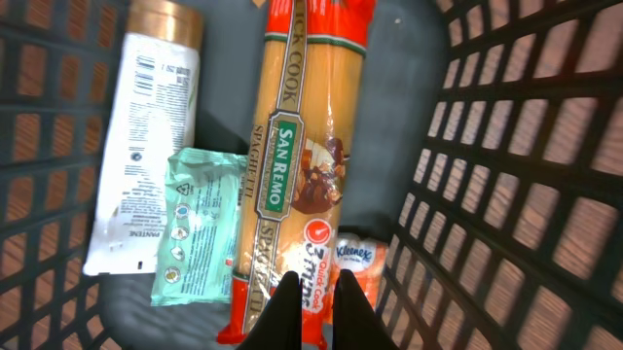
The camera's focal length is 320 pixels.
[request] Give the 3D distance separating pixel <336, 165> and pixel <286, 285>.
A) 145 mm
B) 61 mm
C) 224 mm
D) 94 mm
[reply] A
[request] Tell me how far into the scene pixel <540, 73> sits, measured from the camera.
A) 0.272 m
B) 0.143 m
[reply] B
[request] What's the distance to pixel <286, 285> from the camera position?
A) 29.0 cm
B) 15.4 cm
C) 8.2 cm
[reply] C
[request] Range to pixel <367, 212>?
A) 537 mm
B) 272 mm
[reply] B
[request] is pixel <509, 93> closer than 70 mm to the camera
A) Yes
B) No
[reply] B
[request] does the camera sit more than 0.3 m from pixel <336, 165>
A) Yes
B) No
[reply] B
